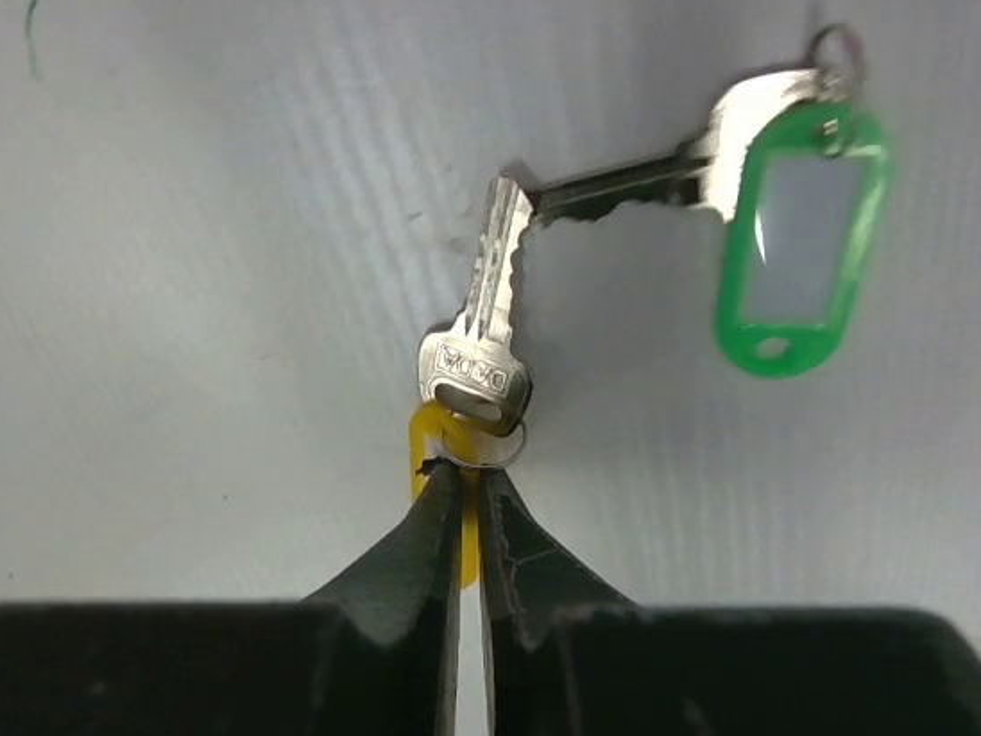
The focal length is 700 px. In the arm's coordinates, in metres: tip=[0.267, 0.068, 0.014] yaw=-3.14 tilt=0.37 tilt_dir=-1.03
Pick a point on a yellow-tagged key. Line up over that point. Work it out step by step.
Yellow-tagged key: at (496, 308)
Where the gripper would land: (477, 456)
Gap right in the picture: about 0.004 m
Gap up in the picture: about 0.038 m
Picture right, in the arm's axes = (cos(yaw), sin(yaw)) = (cos(-3.14), sin(-3.14)) = (-1.000, -0.002)
Picture up, in the arm's axes = (-sin(yaw), cos(yaw)) = (0.002, -1.000)
Move = gap right * picture right + gap up * picture up = 0.004 * (-1.000, -0.002) + 0.038 * (0.002, -1.000) = (-0.004, -0.038) m
Goal = tip + move = (0.267, 0.068) + (-0.004, -0.038) = (0.263, 0.030) m
Distance to move = sqrt((-0.004)^2 + (-0.038)^2) = 0.038 m
Lined up to begin with (within 0.02 m)? 0.038 >= 0.02, so no
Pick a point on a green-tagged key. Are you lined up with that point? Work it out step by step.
Green-tagged key: at (641, 171)
Where the gripper would land: (477, 456)
Gap right in the picture: about 0.028 m
Gap up in the picture: about 0.065 m
Picture right, in the arm's axes = (cos(yaw), sin(yaw)) = (cos(-3.14), sin(-3.14)) = (-1.000, -0.002)
Picture up, in the arm's axes = (-sin(yaw), cos(yaw)) = (0.002, -1.000)
Move = gap right * picture right + gap up * picture up = 0.028 * (-1.000, -0.002) + 0.065 * (0.002, -1.000) = (-0.028, -0.065) m
Goal = tip + move = (0.267, 0.068) + (-0.028, -0.065) = (0.239, 0.003) m
Distance to move = sqrt((-0.028)^2 + (-0.065)^2) = 0.071 m
Lined up (within 0.02 m)? 0.071 >= 0.02, so no
